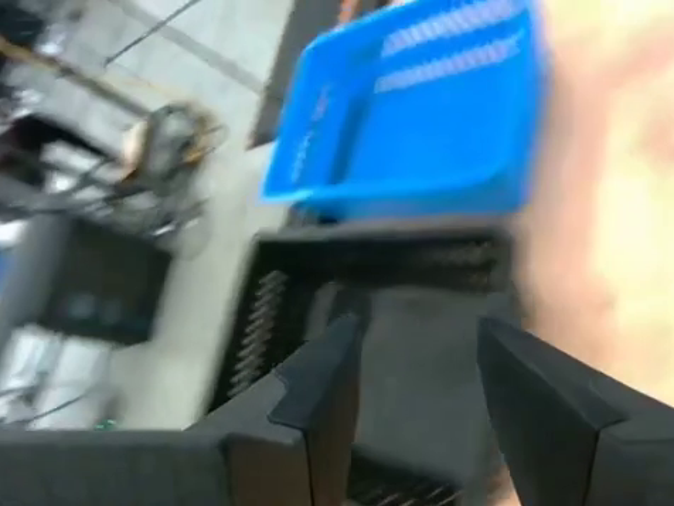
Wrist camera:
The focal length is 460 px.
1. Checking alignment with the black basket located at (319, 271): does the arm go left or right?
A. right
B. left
B
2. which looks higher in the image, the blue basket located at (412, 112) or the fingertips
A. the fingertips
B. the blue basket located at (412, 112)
B
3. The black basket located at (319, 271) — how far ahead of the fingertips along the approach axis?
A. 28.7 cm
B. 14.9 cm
B
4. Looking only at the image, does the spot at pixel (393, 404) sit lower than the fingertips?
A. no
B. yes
B
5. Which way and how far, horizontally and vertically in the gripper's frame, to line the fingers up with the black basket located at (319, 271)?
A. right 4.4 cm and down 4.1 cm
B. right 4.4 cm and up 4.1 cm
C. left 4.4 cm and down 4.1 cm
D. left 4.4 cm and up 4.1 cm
C
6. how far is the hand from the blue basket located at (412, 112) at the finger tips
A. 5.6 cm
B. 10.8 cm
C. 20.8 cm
C
